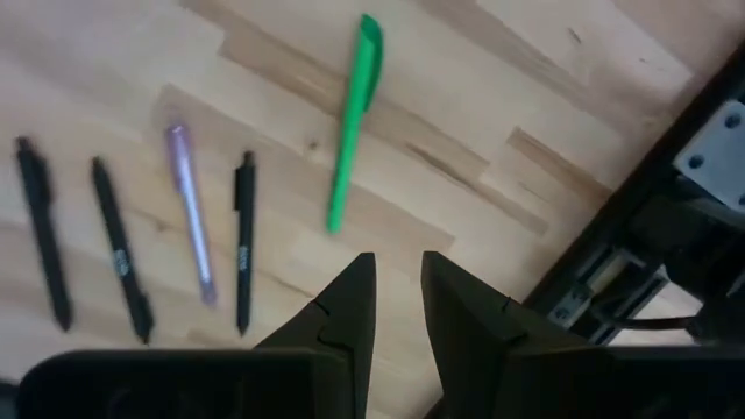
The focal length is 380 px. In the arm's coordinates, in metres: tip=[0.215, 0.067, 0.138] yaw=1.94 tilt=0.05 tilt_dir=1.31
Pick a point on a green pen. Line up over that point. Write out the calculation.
Green pen: pixel (354, 122)
Spot straight below the gripper: (378, 148)
Error right in the image ≈ -0.015 m
Error up in the image ≈ 0.019 m
Image right, in the arm's axes = (cos(yaw), sin(yaw)) = (cos(1.94), sin(1.94)) = (-0.361, 0.933)
Image up, in the arm's axes = (-sin(yaw), cos(yaw)) = (-0.933, -0.361)
Move = error right × image right + error up × image up = -0.015 × (-0.361, 0.933) + 0.019 × (-0.933, -0.361) = (-0.012, -0.021) m
Goal = tip + move = (0.215, 0.067) + (-0.012, -0.021) = (0.203, 0.046) m
Length of the move = √((-0.012)² + (-0.021)²) = 0.024 m
Lined up before moving (within 0.02 m)? 0.024 ≥ 0.02, so no
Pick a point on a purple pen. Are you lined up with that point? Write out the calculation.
Purple pen: pixel (191, 210)
Spot straight below the gripper: (378, 148)
Error right in the image ≈ -0.122 m
Error up in the image ≈ -0.035 m
Image right, in the arm's axes = (cos(yaw), sin(yaw)) = (cos(1.94), sin(1.94)) = (-0.361, 0.933)
Image up, in the arm's axes = (-sin(yaw), cos(yaw)) = (-0.933, -0.361)
Move = error right × image right + error up × image up = -0.122 × (-0.361, 0.933) + (-0.035) × (-0.933, -0.361) = (0.077, -0.101) m
Goal = tip + move = (0.215, 0.067) + (0.077, -0.101) = (0.292, -0.034) m
Length of the move = √(0.077² + (-0.101)²) = 0.127 m
Lined up (within 0.02 m)? 0.127 ≥ 0.02, so no
